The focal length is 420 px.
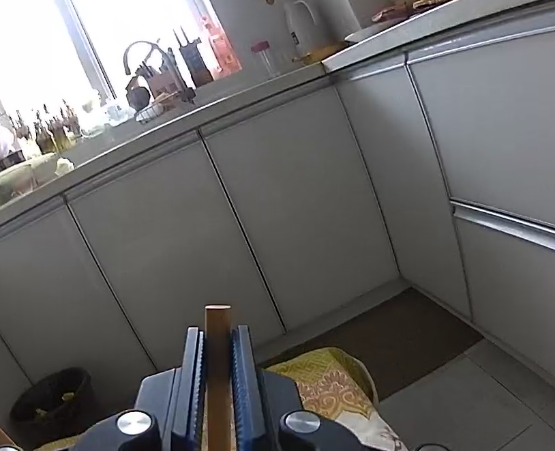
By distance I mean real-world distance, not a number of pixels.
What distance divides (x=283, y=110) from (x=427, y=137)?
0.427 m

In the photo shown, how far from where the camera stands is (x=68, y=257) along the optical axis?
1.045 metres

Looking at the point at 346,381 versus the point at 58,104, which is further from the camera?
the point at 58,104

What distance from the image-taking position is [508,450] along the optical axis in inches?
25.75

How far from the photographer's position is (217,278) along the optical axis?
116.0 centimetres

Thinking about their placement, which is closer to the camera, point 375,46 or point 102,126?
point 375,46

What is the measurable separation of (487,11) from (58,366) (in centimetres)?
133.6

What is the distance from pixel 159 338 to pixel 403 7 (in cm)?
132.6

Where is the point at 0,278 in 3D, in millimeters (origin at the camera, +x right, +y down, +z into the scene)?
(-784, 148, 1005)

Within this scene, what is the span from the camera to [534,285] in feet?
2.168

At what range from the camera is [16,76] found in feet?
4.880

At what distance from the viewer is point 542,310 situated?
2.155 ft

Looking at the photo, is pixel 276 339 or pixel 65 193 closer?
pixel 65 193

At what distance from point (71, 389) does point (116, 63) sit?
1283 mm

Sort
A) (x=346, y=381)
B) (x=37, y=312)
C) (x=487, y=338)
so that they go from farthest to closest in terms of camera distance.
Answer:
(x=37, y=312), (x=487, y=338), (x=346, y=381)

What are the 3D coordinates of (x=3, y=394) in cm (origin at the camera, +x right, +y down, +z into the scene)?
(-74.4, 46.9, 91.2)

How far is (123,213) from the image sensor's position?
1.062 m

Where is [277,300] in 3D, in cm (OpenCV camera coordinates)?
(0.1, 21.8, 121.9)

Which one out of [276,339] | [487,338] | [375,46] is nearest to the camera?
[375,46]

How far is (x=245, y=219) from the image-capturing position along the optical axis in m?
1.146

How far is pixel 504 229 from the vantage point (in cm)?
69.9

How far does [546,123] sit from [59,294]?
118.9 centimetres

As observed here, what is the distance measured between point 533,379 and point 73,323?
1.214 meters
